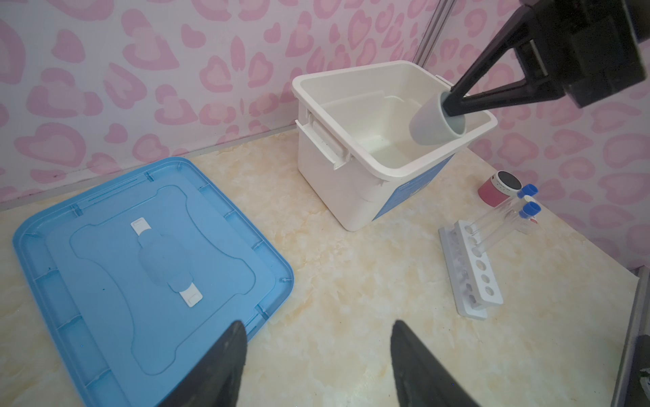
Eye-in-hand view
Prompt: What horizontal direction, left or right, takes the blue lid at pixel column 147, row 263 to the white holed rack at pixel column 477, row 293 in this picture?
Options: right | left
Response: right

Prompt: Which direction, right or left, gets the white bin at pixel column 364, row 166 over to the blue lid?
Options: left | right
Response: left

Prompt: Within the camera frame, is the white bin at pixel column 364, row 166 situated up or down from the white holed rack at pixel column 477, row 293?
Options: down | up
Response: up

Prompt: Is advancing the gripper 400 mm enough to take its fingertips past the white bin at pixel column 364, row 166?
Options: Yes | No
Response: Yes

